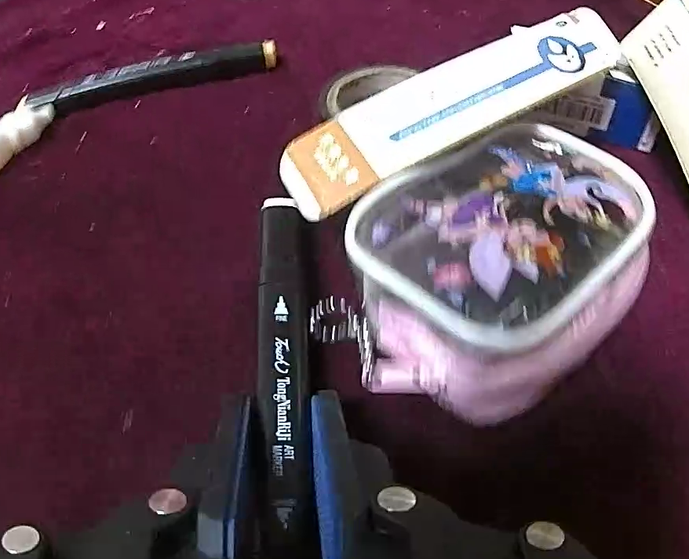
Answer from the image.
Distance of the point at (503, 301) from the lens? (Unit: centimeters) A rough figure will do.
Estimated at 11 centimeters.
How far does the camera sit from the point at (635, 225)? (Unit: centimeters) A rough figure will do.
Somewhere near 13 centimeters.
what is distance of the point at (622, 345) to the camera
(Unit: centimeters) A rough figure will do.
About 14 centimeters.
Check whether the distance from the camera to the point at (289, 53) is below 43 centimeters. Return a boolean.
True
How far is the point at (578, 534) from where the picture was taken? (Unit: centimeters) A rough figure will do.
The camera is 11 centimeters from the point at (578, 534).
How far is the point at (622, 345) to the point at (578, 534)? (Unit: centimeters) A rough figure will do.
Approximately 6 centimeters.
